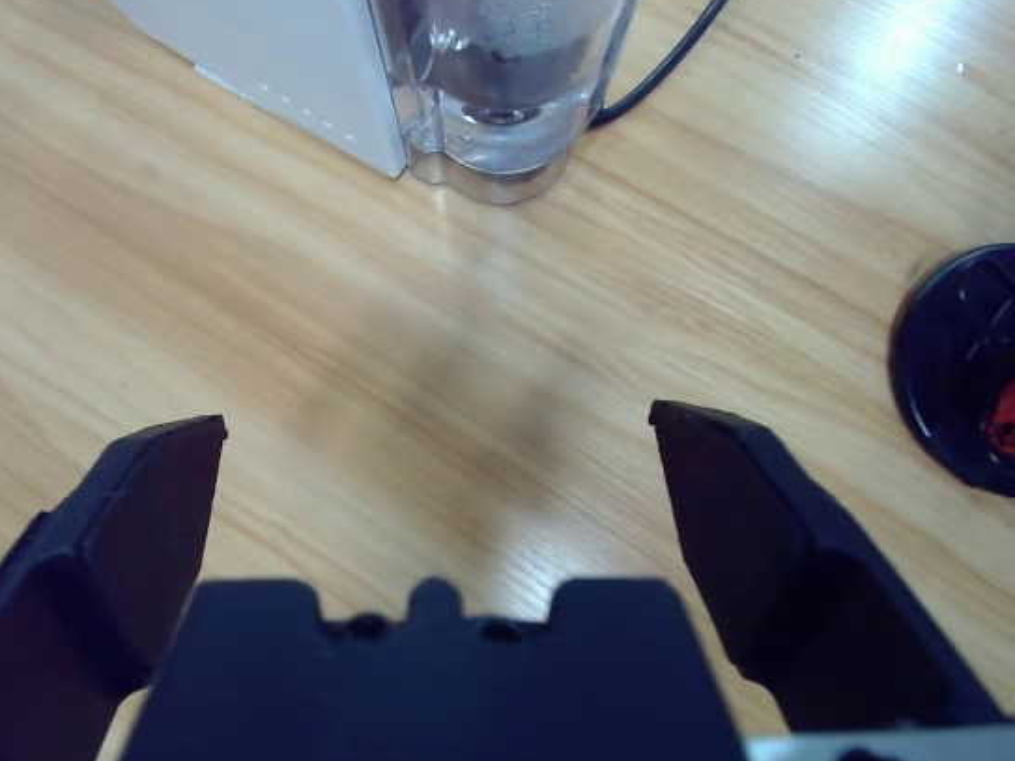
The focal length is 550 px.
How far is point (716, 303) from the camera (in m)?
0.250
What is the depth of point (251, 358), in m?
0.268
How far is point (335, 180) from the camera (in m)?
0.272
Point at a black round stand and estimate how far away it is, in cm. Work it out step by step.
Pixel: (963, 367)
Endpoints: (951, 258), (951, 473)
Size in the image = 473 − 258 = 215 px
True size ≈ 9.2 cm
Distance = focal length × true size ÷ size in the image = 550 × 9.2 ÷ 215 = 23.5 cm
